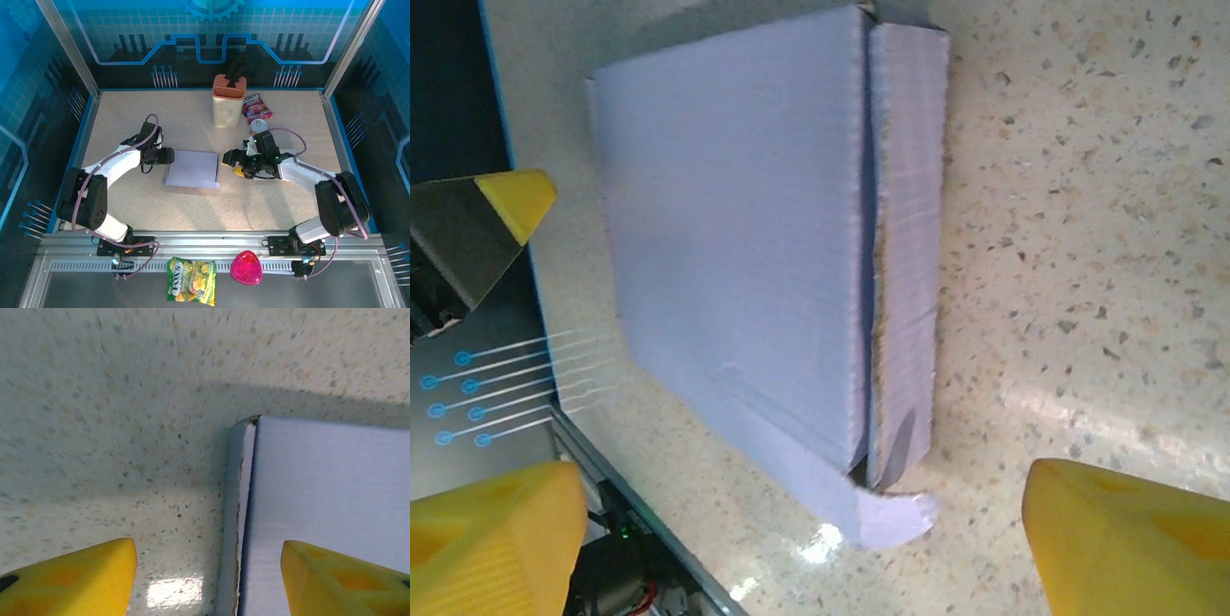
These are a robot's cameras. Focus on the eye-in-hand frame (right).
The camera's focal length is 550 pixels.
- remaining stroke from the gripper tips to the box at (737,225): 5 in
- wrist-cam end effector alignment to the box at (737,225): Left: 1 in, up: 0 in
